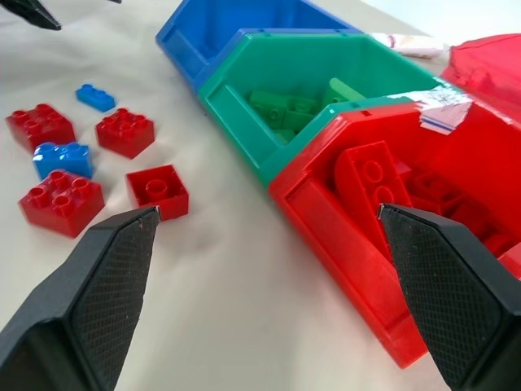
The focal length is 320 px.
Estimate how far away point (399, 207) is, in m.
0.094
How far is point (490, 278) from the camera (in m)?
0.061
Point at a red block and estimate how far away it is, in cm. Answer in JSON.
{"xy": [66, 201], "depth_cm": 18.3}
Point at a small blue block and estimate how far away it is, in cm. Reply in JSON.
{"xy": [94, 98], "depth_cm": 27.4}
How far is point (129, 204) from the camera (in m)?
0.211
